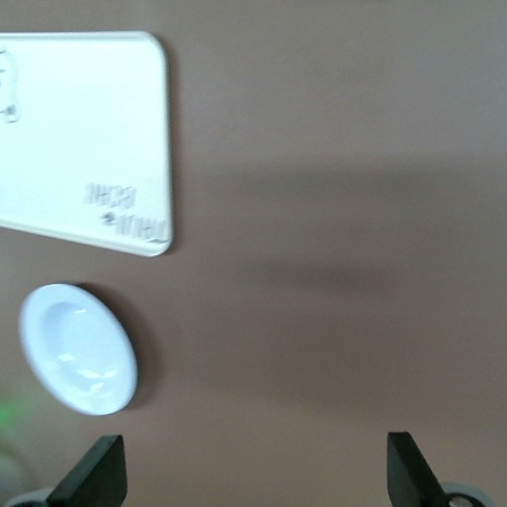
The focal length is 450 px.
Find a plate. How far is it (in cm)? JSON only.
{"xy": [78, 351], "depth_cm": 71.2}
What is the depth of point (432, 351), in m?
0.488
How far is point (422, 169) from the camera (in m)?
0.435
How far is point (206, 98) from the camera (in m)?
0.502
